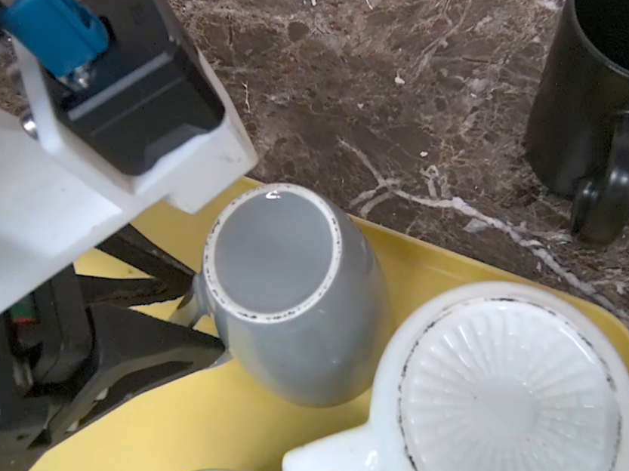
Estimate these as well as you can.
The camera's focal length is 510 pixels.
Vertical direction in the photo, the grey mug @ x=293, y=293 to the white ribbed mug @ x=501, y=410: down.
Horizontal move in the image needed to bring the grey mug @ x=293, y=293 to the white ribbed mug @ x=501, y=410: right.
